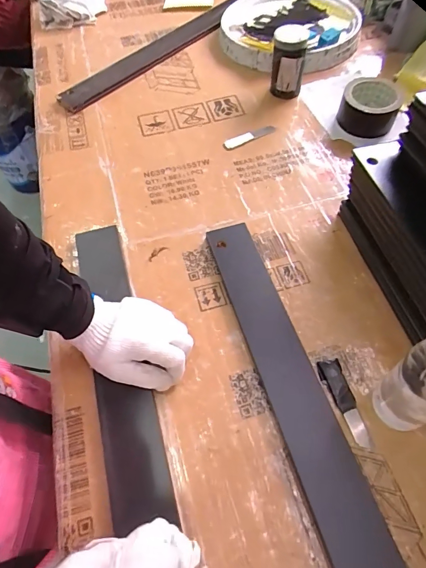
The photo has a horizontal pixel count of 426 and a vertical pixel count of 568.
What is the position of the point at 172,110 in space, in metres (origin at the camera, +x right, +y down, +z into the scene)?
(-0.075, -0.318, 0.667)

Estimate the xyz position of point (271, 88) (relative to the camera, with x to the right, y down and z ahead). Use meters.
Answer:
(0.104, -0.346, 0.643)

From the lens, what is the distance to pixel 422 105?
1.408 feet

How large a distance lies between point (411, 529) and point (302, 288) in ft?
0.899

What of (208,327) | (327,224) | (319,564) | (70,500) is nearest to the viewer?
(319,564)

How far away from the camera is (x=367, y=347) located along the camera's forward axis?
42.7 cm

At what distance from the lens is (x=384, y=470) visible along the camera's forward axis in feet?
1.203

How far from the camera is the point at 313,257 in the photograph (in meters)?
0.502

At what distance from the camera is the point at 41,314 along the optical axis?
36.9 centimetres

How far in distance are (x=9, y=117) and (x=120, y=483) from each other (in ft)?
4.501

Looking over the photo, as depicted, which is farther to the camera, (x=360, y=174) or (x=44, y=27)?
(x=44, y=27)

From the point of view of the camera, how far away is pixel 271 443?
15.18 inches

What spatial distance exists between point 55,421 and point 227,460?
0.194 meters

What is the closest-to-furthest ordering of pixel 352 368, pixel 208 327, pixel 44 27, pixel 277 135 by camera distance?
pixel 352 368 → pixel 208 327 → pixel 277 135 → pixel 44 27

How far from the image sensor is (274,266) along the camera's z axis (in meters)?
0.498

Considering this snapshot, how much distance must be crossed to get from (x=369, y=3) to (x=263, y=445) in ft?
2.770

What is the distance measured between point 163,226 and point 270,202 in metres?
0.168

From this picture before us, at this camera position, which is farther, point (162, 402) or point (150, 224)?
point (150, 224)

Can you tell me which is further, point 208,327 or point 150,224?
point 150,224

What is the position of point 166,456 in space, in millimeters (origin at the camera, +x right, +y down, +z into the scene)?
(-49, 181, 380)

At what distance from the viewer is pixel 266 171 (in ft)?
1.900

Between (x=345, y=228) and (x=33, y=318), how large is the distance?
1.371 ft

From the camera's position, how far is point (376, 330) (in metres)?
0.437
